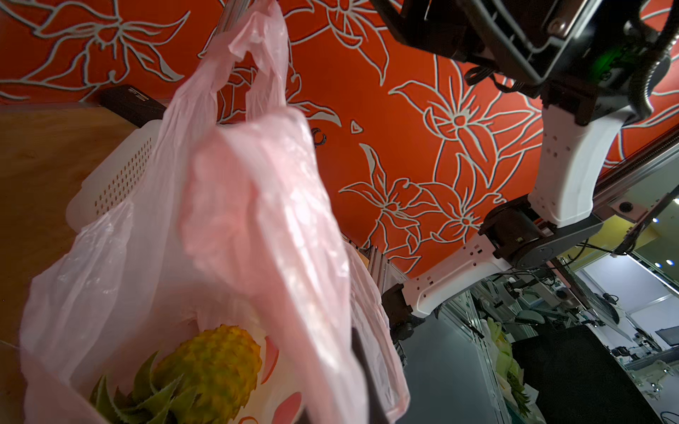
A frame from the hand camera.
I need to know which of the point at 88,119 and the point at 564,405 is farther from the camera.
the point at 564,405

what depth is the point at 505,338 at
1.276m

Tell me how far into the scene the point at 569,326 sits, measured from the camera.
1.313m

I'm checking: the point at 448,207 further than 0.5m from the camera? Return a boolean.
true

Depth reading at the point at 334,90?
0.685m

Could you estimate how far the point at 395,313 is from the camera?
0.504m

